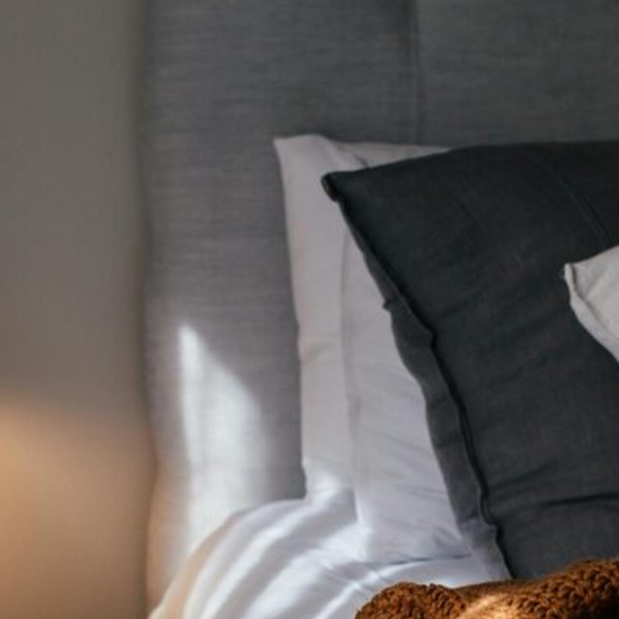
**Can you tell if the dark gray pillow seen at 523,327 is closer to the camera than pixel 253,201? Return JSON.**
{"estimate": true}

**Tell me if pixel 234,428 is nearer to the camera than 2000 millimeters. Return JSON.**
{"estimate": false}

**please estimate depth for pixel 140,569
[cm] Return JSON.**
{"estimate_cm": 266}

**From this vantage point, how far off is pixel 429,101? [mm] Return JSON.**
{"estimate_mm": 2580}

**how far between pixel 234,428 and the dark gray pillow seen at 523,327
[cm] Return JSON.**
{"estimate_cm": 49}

